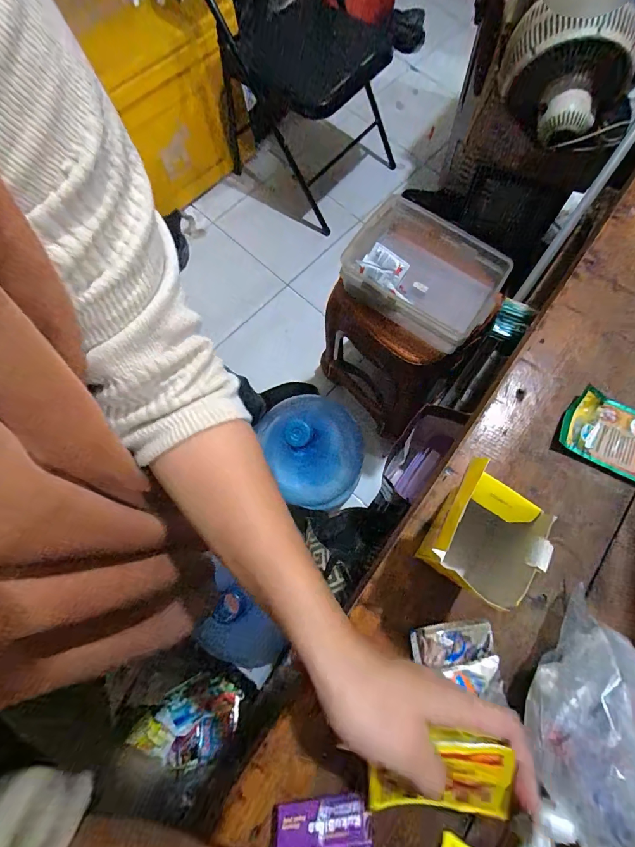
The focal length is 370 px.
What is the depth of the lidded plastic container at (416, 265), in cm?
73.6
